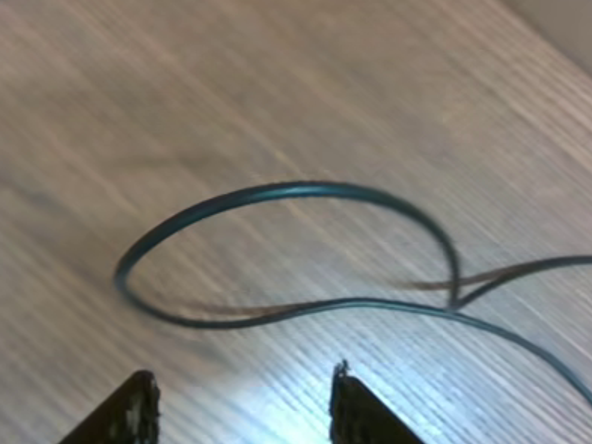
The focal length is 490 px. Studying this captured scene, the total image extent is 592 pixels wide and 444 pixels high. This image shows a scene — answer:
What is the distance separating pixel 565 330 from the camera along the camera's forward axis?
0.887ft

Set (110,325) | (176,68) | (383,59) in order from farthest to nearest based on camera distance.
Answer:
(383,59), (176,68), (110,325)

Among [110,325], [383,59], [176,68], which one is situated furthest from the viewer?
[383,59]

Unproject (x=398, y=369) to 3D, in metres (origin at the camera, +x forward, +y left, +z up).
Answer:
(0.251, -0.051, -0.074)

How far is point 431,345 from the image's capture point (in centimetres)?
25.6

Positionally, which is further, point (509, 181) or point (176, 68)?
point (509, 181)

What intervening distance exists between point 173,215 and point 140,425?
173mm

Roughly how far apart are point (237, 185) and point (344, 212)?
57mm

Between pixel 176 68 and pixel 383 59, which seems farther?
pixel 383 59

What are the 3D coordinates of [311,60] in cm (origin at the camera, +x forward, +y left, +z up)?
(27.0, -0.8, 8.8)

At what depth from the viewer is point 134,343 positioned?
0.754ft

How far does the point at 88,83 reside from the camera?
0.806ft

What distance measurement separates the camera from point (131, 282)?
234 mm

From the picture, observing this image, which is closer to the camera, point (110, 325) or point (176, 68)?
point (110, 325)

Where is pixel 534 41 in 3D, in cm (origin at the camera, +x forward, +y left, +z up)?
(29.6, -13.7, 10.5)

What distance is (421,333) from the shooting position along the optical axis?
0.26 meters

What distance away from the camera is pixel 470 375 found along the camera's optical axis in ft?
0.84

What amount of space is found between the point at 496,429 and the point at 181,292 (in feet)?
0.57

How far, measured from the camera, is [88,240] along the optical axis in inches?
9.19

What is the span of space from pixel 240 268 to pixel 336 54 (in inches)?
5.08

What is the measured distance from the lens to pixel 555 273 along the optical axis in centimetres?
27.4

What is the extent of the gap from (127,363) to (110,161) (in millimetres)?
100

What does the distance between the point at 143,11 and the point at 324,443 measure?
0.24 metres
